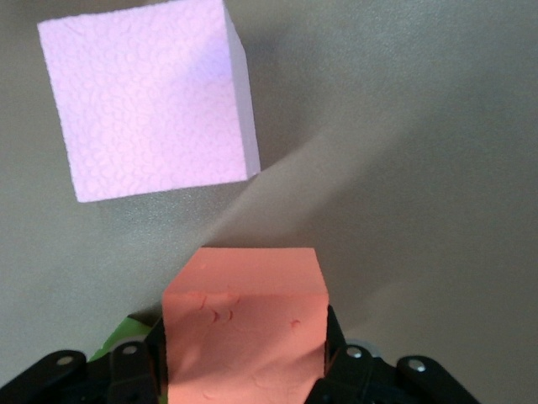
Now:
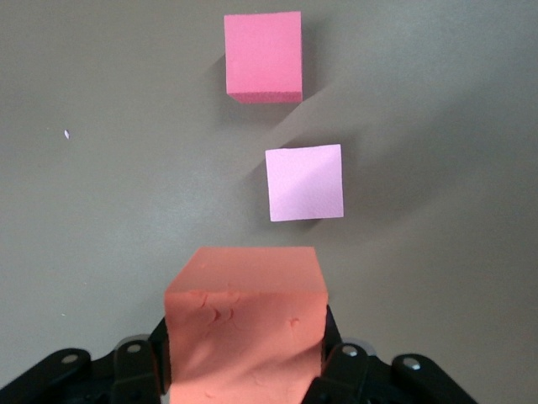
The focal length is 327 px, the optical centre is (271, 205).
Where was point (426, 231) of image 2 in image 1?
[435, 210]
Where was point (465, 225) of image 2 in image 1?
[507, 192]
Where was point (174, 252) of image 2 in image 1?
out of view
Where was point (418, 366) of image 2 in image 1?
on the gripper
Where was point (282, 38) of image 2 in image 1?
out of view
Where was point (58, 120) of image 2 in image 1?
out of view
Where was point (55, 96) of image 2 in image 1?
out of view
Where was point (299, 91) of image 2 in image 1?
out of view
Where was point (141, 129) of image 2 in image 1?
out of view
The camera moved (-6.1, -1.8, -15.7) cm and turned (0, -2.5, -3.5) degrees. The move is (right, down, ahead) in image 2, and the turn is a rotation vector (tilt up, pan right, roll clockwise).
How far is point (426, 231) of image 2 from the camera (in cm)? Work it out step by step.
Same point in image 1: (435, 210)
Lens distortion: small
With the camera's turn undone = (435, 210) rotated by (0, 2.5, 3.5) degrees = (453, 221)
Parallax in x = 453 - 426 = 27 px
Pixels from centre = 453 - 271 = 182 px
Depth = (focal length * move right - pixels from centre * move ahead) / parallax = (327 * (-6.1) - 182 * (-15.7)) / 27 = (-1994.7 - (-2857.4)) / 27 = 862.7 / 27 = 32.0 cm
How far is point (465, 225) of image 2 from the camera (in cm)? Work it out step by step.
Same point in image 1: (507, 192)
Lens distortion: small
With the camera's turn undone = (507, 192) rotated by (0, 2.5, 3.5) degrees = (530, 207)
Parallax in x = 530 - 465 = 65 px
Pixels from centre = 530 - 271 = 259 px
Depth = (focal length * move right - pixels from centre * move ahead) / parallax = (327 * (-6.1) - 259 * (-15.7)) / 65 = (-1994.7 - (-4066.3)) / 65 = 2071.6 / 65 = 31.9 cm
